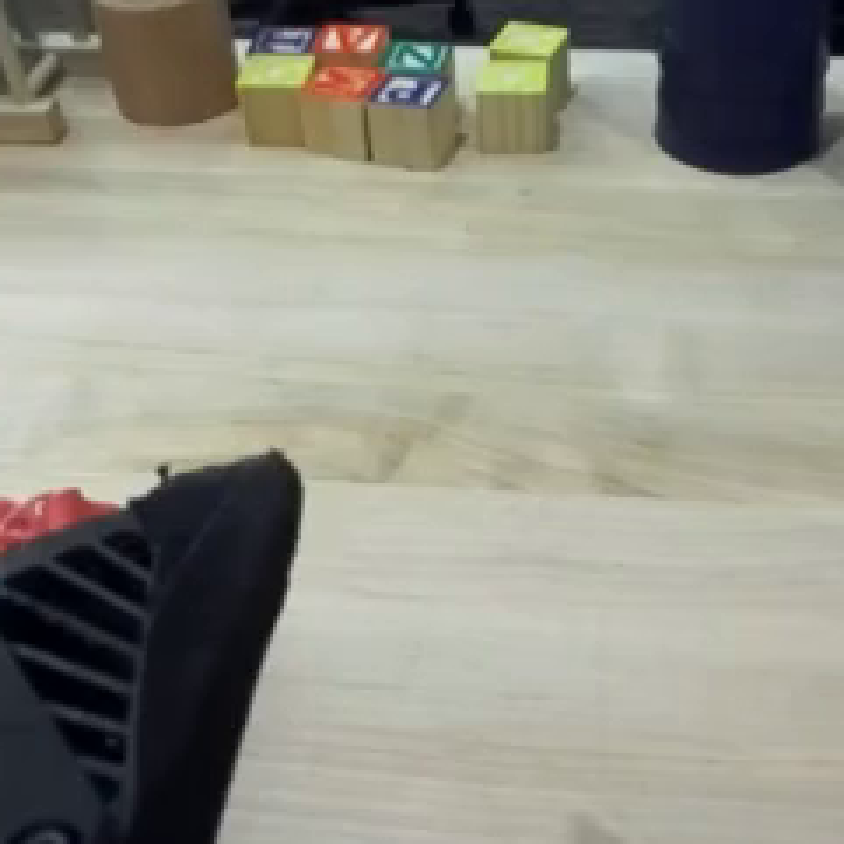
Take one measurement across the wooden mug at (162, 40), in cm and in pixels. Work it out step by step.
True size ≈ 5.6 cm
Opposite edges: (103, 52), (230, 27)
Size in the image = √((230 - 103)² + (52 - 27)²) = 129 px
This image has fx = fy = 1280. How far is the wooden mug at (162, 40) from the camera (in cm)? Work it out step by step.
Depth = focal length × true size / size in the image = 1280 × 5.6 / 129 = 55.6 cm
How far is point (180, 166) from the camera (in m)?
0.555
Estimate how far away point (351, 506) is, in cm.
39.9
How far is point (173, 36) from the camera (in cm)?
56.0
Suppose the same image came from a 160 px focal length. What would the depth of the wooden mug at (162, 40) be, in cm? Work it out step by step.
Depth = focal length × true size / size in the image = 160 × 5.6 / 129 = 6.9 cm
